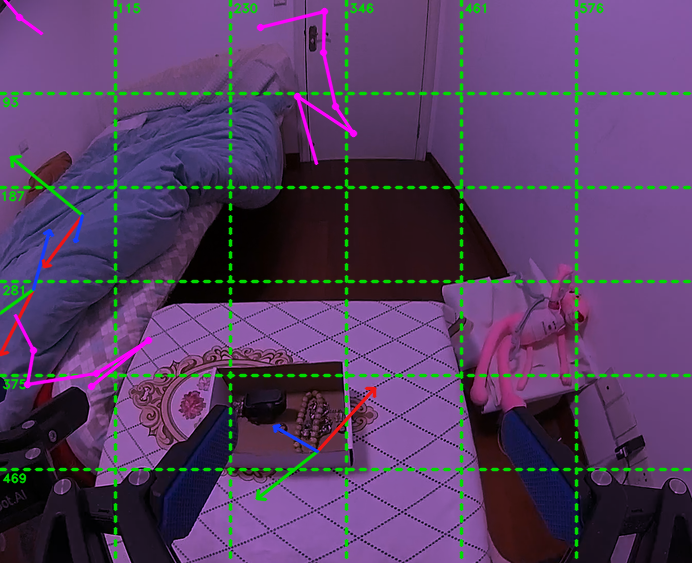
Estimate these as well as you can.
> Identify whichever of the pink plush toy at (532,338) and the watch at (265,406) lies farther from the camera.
the pink plush toy
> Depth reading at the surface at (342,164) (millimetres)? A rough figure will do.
approx. 2249 mm
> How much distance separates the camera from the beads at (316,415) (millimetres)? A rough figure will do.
approx. 397 mm
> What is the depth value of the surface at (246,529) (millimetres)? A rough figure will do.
approx. 293 mm
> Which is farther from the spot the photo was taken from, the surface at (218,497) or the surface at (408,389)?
the surface at (408,389)
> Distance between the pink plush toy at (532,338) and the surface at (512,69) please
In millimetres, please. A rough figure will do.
approx. 1031 mm
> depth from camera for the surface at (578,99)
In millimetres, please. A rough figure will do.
approx. 614 mm
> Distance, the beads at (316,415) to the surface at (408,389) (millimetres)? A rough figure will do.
approx. 142 mm
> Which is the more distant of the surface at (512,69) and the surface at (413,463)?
the surface at (512,69)
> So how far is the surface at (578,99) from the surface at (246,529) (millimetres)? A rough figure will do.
approx. 1186 mm
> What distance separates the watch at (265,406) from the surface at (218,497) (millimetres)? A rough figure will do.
approx. 147 mm
